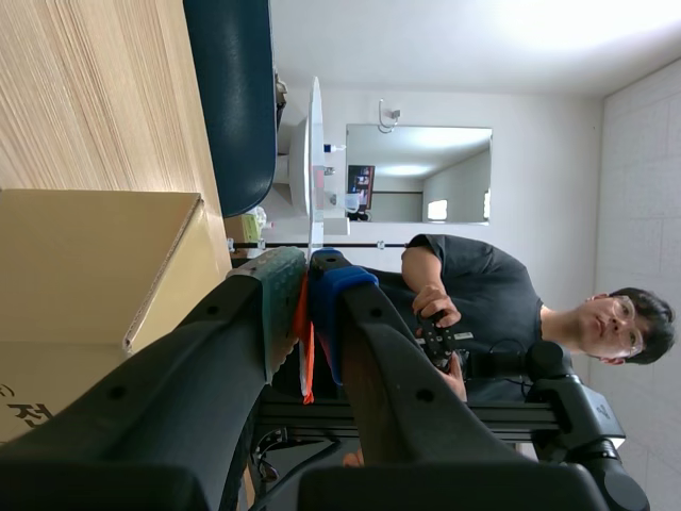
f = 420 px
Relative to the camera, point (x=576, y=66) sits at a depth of 2.11 m.
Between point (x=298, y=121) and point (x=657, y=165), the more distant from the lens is point (x=298, y=121).
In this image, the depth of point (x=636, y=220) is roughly 2.20 m.
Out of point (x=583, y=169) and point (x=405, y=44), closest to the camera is point (x=405, y=44).
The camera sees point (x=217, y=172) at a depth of 0.57 m.
